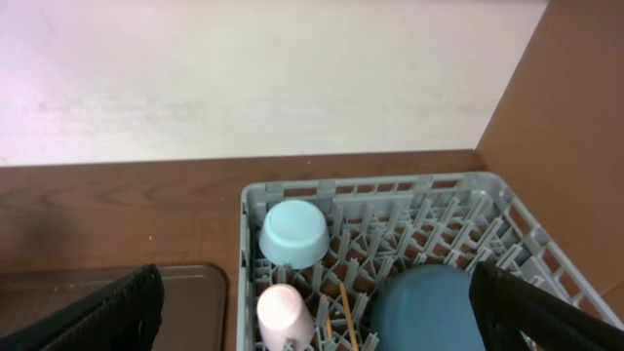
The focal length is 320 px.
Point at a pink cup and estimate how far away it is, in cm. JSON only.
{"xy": [285, 318], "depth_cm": 38.4}
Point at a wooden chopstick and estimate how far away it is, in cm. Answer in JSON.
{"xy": [343, 291], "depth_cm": 50.2}
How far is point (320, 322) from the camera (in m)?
0.464
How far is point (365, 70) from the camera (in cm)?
64.9
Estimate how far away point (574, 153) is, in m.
0.554
